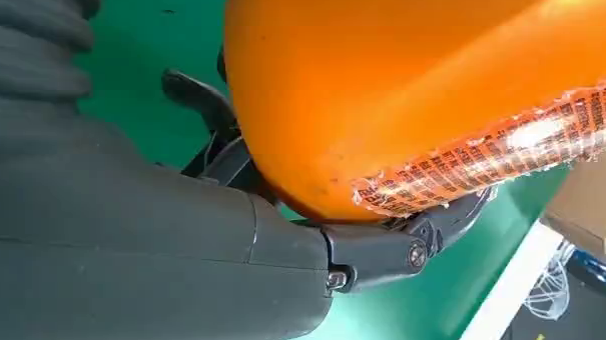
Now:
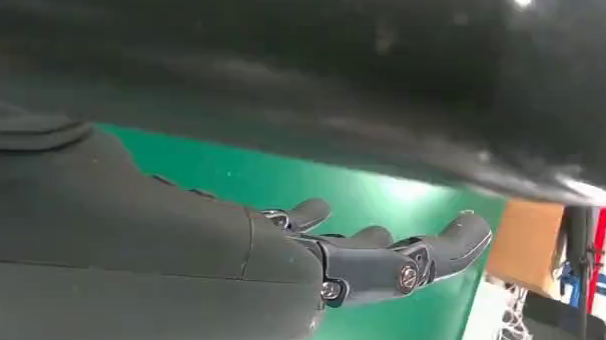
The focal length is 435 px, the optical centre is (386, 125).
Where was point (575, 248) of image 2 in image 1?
out of view
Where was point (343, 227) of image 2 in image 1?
hidden
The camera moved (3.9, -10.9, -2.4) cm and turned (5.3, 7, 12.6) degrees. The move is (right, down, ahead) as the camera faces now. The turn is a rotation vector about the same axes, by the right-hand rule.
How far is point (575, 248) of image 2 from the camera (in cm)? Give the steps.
Same point in image 1: out of view, so can't triangulate
Depth ~ 78.8 cm
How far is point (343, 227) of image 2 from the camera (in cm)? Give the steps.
Same point in image 1: hidden, so can't triangulate
Depth ~ 41.0 cm
